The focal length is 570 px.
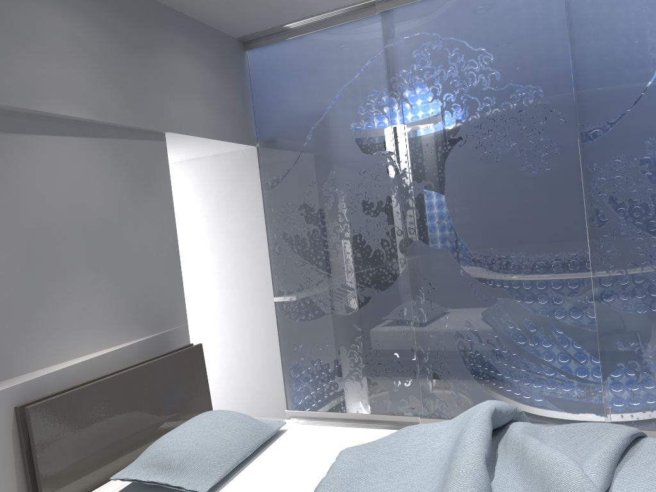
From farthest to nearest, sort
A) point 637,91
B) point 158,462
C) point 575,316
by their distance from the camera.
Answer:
1. point 575,316
2. point 637,91
3. point 158,462

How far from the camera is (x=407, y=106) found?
140 inches

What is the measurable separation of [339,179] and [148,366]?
1789 millimetres

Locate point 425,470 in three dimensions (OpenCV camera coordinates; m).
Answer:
(0.35, 0.81, 2.05)

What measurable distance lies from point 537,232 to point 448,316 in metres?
0.74

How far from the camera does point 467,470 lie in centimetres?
176

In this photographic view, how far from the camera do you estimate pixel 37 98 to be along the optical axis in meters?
2.44

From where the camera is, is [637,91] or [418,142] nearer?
[637,91]

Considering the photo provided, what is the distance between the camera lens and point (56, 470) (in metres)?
2.18

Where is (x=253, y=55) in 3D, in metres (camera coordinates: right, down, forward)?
(-0.53, -1.35, 4.03)

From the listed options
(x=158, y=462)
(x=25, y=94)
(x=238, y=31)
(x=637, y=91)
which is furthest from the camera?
(x=238, y=31)

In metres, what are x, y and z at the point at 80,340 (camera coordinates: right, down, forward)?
(-1.13, 0.43, 2.60)

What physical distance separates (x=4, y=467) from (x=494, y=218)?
272 centimetres

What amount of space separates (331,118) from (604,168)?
1701mm

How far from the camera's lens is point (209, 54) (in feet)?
12.0

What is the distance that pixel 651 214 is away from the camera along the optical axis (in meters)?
3.01

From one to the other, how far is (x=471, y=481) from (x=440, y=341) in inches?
74.8

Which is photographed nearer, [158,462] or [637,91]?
[158,462]

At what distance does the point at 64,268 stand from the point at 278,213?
173 centimetres

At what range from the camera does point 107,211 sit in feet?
9.22

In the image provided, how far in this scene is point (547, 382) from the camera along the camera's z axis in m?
3.32

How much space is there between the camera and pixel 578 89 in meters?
3.11

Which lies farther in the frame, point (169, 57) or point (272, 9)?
point (272, 9)
